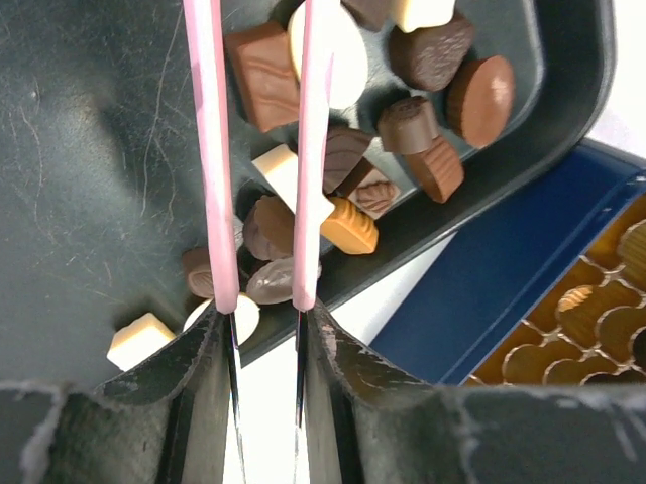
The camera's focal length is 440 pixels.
Input: If x were measured leftward from the right edge, which of the dark tray located at (x=20, y=189) and the image centre would have the higher x, the object or the centre?
Output: the object
Input: From the camera's view, if the gripper moved a little leftward, would the space between it and the gold compartment liner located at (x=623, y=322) get larger or smaller?
Output: larger
